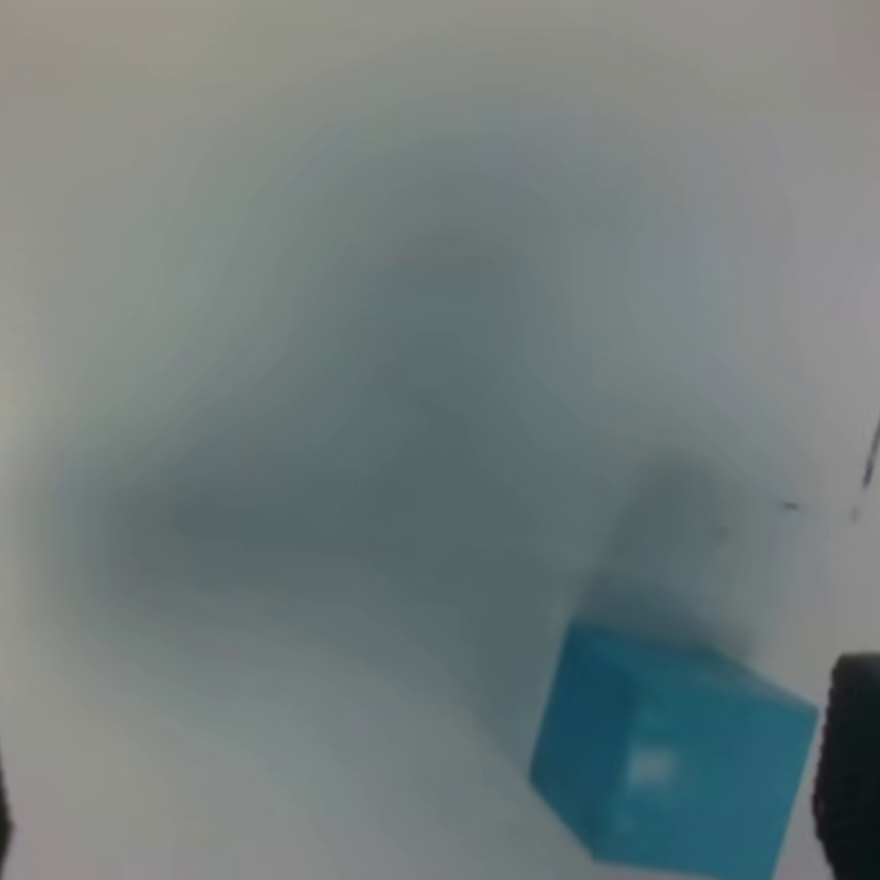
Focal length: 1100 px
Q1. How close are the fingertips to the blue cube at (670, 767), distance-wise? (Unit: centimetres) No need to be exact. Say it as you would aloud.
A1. Eleven centimetres.

